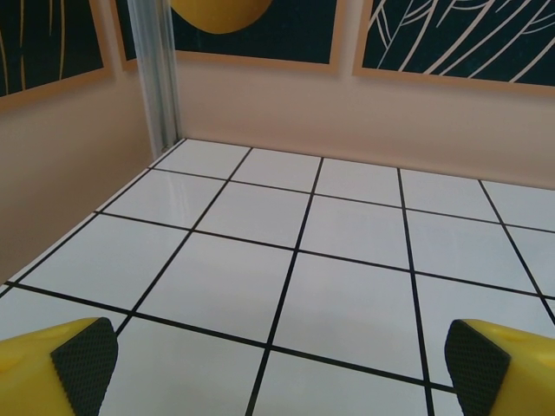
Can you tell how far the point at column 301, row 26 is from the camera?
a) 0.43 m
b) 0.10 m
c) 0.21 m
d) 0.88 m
a)

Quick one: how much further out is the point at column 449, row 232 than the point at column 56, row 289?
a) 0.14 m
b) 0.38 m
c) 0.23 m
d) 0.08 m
d)

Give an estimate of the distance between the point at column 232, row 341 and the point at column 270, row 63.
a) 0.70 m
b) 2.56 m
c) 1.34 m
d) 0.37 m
d)

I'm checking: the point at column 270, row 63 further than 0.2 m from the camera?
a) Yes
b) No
a)

